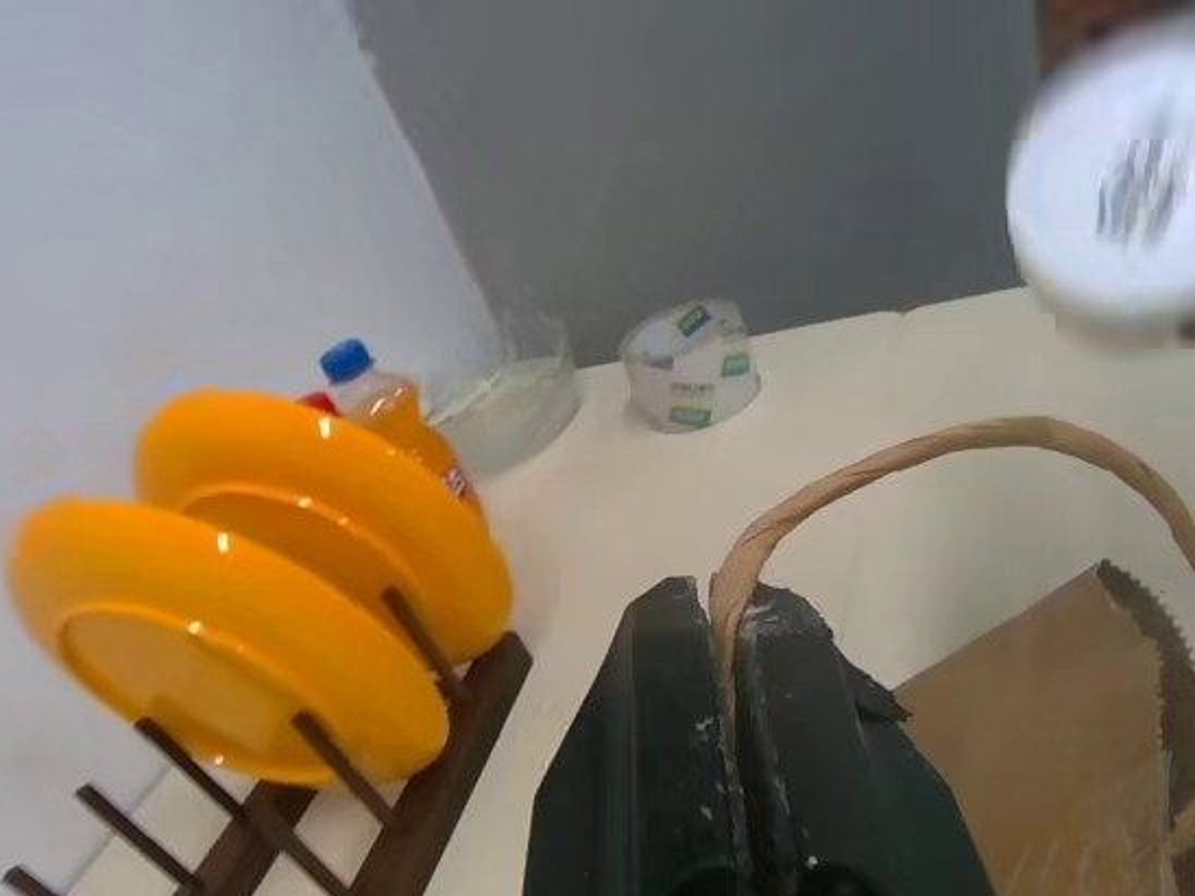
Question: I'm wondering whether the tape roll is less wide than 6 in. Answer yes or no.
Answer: yes

